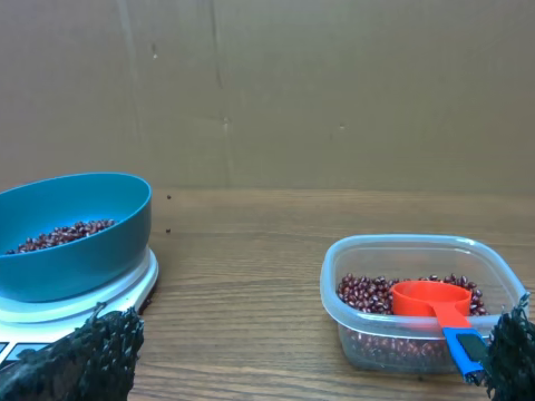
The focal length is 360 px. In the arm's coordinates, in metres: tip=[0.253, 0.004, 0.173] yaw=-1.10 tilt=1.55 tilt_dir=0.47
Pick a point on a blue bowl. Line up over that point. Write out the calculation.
Blue bowl: pixel (52, 273)
Spot straight below the gripper: below the image
Gap right in the image ~ -0.214 m
Gap up in the image ~ 0.163 m
Image right, in the arm's axes = (cos(yaw), sin(yaw)) = (cos(-1.10), sin(-1.10)) = (0.454, -0.891)
Image up, in the arm's axes = (-sin(yaw), cos(yaw)) = (0.891, 0.454)
Move = gap right * image right + gap up * image up = -0.214 * (0.454, -0.891) + 0.163 * (0.891, 0.454) = (0.048, 0.265) m
New position = tip + move = (0.253, 0.004) + (0.048, 0.265) = (0.301, 0.269) m
Distance to move = sqrt(0.048**2 + 0.265**2) = 0.269 m
Lined up before moving (within 0.02 m)? 0.269 >= 0.02, so no
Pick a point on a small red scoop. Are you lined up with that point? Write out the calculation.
Small red scoop: pixel (419, 302)
Spot straight below the gripper: below the image
Gap right in the image ~ 0.078 m
Gap up in the image ~ 0.144 m
Image right, in the arm's axes = (cos(yaw), sin(yaw)) = (cos(-1.10), sin(-1.10)) = (0.454, -0.891)
Image up, in the arm's axes = (-sin(yaw), cos(yaw)) = (0.891, 0.454)
Move = gap right * image right + gap up * image up = 0.078 * (0.454, -0.891) + 0.144 * (0.891, 0.454) = (0.164, -0.004) m
New position = tip + move = (0.253, 0.004) + (0.164, -0.004) = (0.417, 0.000) m
Distance to move = sqrt(0.164**2 + (-0.004)**2) = 0.164 m
Lined up (within 0.02 m)? 0.164 >= 0.02, so no
